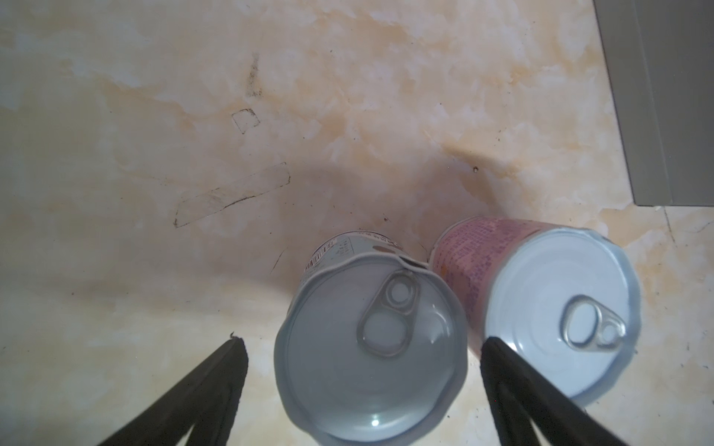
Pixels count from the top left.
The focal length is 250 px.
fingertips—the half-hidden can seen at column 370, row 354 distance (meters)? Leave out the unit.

0.004

